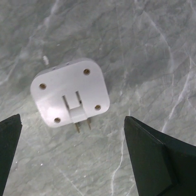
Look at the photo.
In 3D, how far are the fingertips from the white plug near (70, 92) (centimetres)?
2.5 cm
